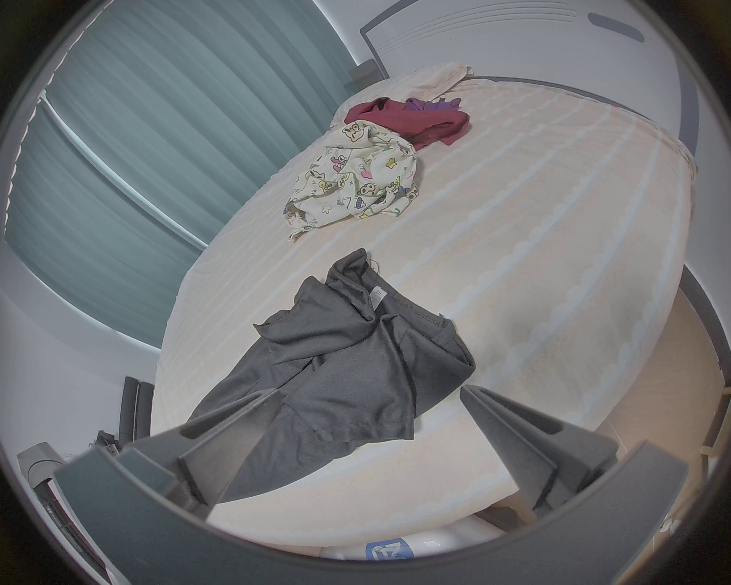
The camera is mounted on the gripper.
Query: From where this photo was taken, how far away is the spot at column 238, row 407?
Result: 6.3 centimeters
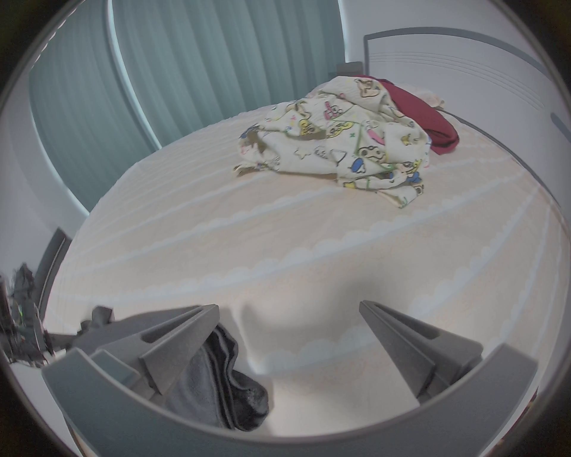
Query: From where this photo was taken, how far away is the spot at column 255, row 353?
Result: 9.4 centimeters
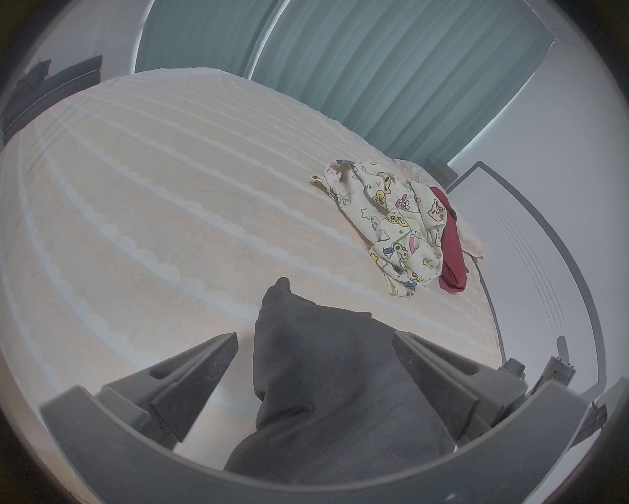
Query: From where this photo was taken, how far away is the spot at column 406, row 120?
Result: 103.8 centimeters
